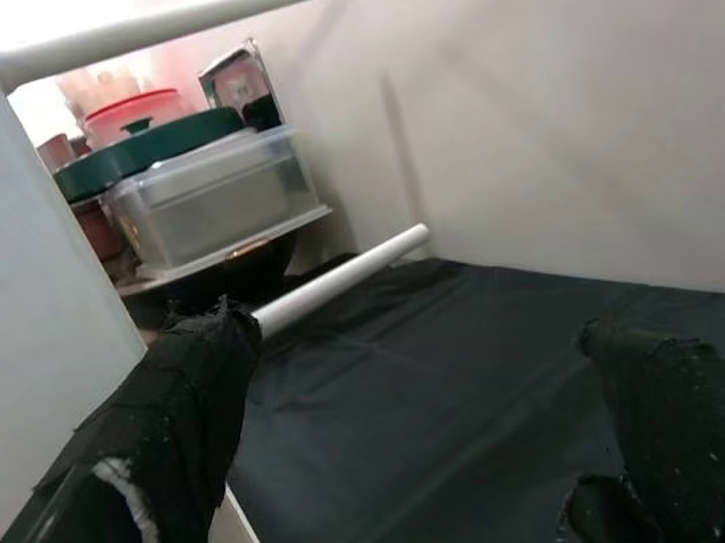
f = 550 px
Q: If I'm looking through this camera, how far away is the spot at pixel (391, 522)? Reply in plain English.
A: Looks like 0.332 m.
Q: Of the spot at pixel (74, 455) and the spot at pixel (410, 260), which one is farther from the camera? Reply in plain English.
A: The spot at pixel (410, 260), it's more distant.
Q: How far back from the lens is the spot at pixel (698, 494)? Reply in plain English.
A: I'd say 0.070 m.
Q: What's the spatial distance between the spot at pixel (390, 526) and the spot at pixel (410, 260)? Reply in plain English.
A: It comes to 0.528 m.
